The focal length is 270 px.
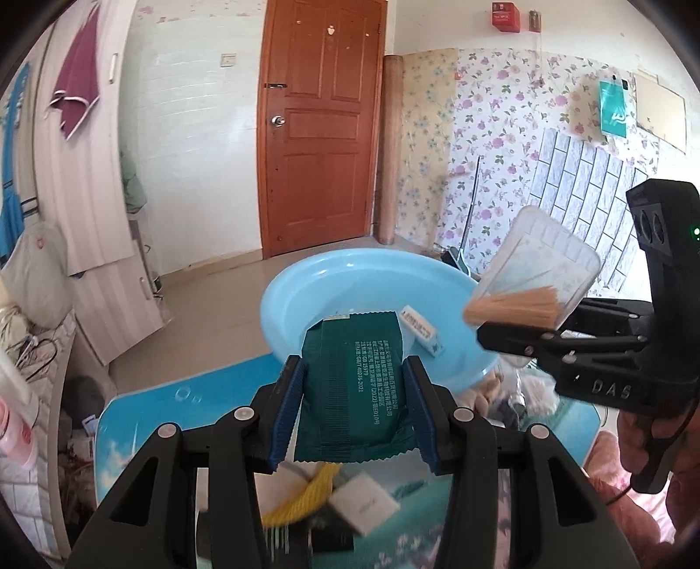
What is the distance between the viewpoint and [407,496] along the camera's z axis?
179 mm

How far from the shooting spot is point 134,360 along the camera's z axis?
0.903 meters

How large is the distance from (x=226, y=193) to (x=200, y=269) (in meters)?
0.489

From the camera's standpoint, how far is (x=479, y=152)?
1.249 m

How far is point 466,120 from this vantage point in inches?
48.18

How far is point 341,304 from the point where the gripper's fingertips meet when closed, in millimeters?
231

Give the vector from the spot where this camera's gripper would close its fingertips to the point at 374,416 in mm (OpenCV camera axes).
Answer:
(10, 16, -28)

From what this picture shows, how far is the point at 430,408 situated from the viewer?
0.258ft

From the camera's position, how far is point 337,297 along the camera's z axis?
0.362m

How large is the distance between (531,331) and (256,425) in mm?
144

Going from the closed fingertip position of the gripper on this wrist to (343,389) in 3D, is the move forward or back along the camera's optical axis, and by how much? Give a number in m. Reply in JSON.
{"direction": "back", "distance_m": 0.018}

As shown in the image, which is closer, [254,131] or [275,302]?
[275,302]

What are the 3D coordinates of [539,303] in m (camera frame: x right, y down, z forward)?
(0.116, 0.007, 0.137)

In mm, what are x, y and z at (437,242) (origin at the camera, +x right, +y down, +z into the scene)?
(575, -339, 1726)

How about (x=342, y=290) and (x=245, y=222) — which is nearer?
(x=342, y=290)

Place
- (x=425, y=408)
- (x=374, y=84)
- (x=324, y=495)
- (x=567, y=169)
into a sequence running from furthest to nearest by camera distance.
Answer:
(x=374, y=84), (x=567, y=169), (x=324, y=495), (x=425, y=408)

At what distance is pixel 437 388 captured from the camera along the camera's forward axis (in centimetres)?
9.0

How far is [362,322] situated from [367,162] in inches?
75.88

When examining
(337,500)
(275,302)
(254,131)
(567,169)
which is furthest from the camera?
(254,131)

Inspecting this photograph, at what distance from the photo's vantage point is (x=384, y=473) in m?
0.201

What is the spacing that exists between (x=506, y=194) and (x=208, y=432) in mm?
1556

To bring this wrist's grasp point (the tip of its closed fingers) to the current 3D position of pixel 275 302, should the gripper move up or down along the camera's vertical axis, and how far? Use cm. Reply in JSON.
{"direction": "up", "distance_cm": 2.6}

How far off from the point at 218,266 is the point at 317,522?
1632 millimetres

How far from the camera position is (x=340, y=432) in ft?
0.327

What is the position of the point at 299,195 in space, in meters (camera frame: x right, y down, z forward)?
(-0.337, -0.628, 1.637)

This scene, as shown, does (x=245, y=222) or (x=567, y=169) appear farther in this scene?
(x=245, y=222)

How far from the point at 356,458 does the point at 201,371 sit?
107.5 centimetres
